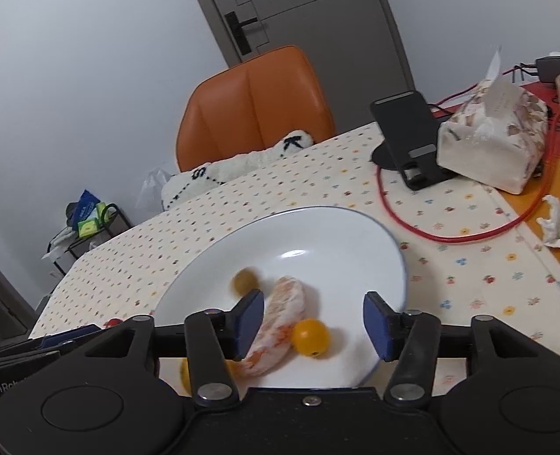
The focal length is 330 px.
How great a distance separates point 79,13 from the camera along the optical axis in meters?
1.273

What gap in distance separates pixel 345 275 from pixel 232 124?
27.52 inches

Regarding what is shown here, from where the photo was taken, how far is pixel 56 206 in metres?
1.891

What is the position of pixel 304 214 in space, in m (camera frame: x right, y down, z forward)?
(0.022, -0.011, 0.288)

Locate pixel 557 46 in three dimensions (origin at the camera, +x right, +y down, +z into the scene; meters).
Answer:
(0.650, -0.435, 0.478)

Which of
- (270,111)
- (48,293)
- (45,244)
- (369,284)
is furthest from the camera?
(48,293)

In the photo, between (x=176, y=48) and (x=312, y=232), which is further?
(x=176, y=48)

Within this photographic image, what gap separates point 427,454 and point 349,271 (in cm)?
20.9

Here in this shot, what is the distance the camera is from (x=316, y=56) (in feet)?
4.940

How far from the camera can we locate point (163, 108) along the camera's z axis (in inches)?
63.88

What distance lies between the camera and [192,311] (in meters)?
0.277

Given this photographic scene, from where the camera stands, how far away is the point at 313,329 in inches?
7.80

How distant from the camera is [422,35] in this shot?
1.170 m

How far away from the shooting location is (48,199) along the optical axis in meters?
1.858

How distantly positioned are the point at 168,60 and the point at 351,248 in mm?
1651

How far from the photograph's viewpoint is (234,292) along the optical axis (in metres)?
0.284

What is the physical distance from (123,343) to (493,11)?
108.7 cm

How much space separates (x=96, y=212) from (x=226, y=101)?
1401 millimetres

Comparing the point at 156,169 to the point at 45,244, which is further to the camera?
the point at 45,244

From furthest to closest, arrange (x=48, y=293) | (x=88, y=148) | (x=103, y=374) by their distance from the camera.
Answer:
(x=48, y=293) → (x=88, y=148) → (x=103, y=374)

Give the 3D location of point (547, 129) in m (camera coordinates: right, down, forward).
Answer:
(0.286, -0.106, 0.255)

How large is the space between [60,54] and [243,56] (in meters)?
1.111
